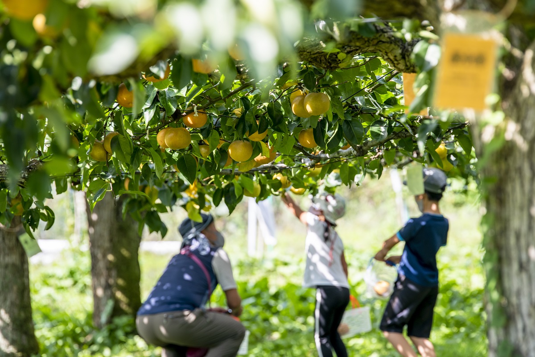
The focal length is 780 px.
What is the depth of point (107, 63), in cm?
276.1
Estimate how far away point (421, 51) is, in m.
3.090
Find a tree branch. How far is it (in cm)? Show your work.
Location: (359, 47)
Opposite edges: (296, 49), (413, 47)
Apparent size = sqrt((413 - 296)^2 + (49 - 47)^2) = 117 px
Real size: about 50.8 cm
Depth = focal length * real size / apparent size = 780 * 50.8 / 117 = 338.7 cm
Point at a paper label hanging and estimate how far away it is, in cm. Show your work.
Location: (465, 72)
Opposite edges: (456, 109), (474, 34)
Apparent size = sqrt((474 - 456)^2 + (109 - 34)^2) = 77 px
Real size: about 29.3 cm
Depth = focal length * real size / apparent size = 780 * 29.3 / 77 = 296.8 cm
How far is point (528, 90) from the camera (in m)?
2.970
